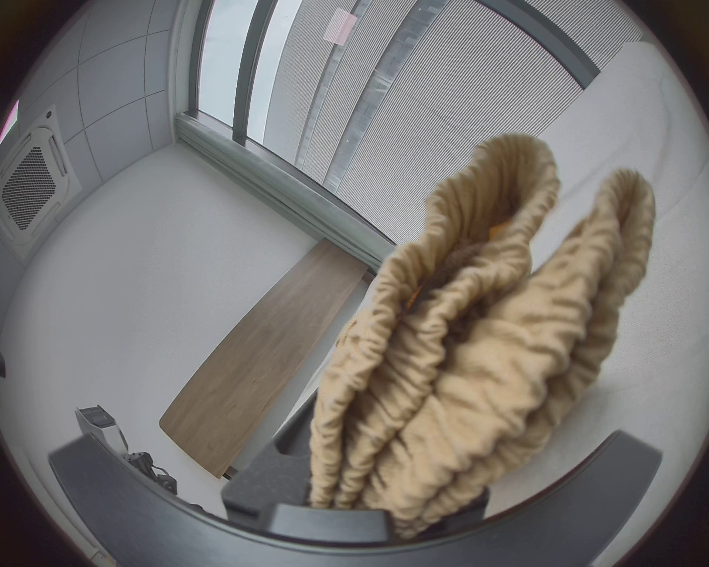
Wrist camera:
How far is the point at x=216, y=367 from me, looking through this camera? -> 75.8 cm
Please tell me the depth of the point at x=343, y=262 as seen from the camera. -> 129.3 cm
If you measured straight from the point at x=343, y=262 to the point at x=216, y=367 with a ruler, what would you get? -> 97.3 cm
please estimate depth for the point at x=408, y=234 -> 113.7 cm
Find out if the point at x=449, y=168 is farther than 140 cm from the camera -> no
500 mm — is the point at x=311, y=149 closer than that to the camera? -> no
